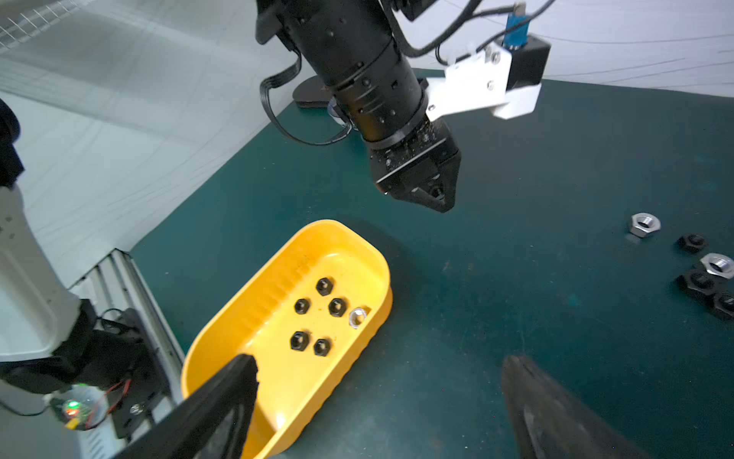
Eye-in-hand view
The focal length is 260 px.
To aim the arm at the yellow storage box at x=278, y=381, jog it 115mm left and 213mm down.
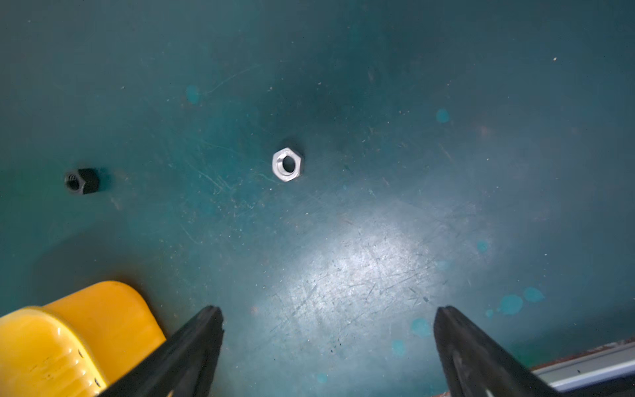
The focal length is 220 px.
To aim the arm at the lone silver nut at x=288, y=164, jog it 29mm left and 24mm up.
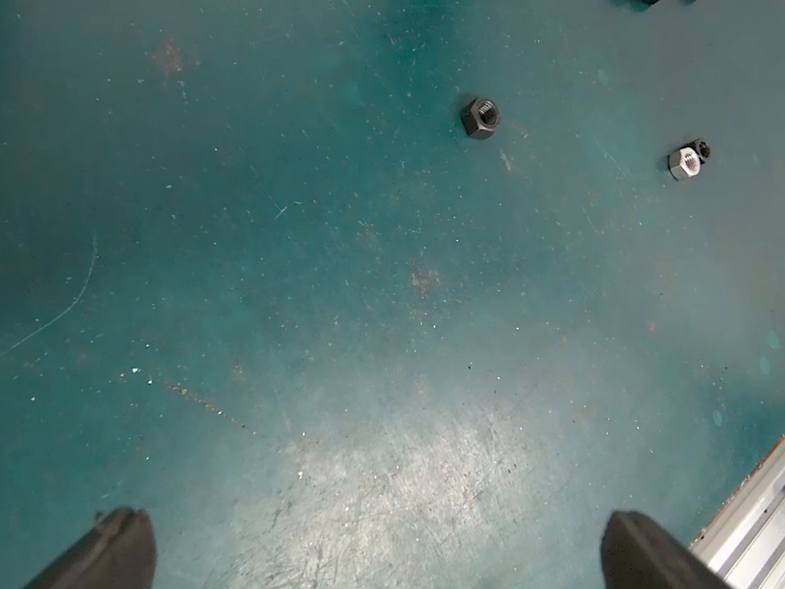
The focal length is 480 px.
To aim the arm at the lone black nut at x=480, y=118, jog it 70mm right and 24mm up.
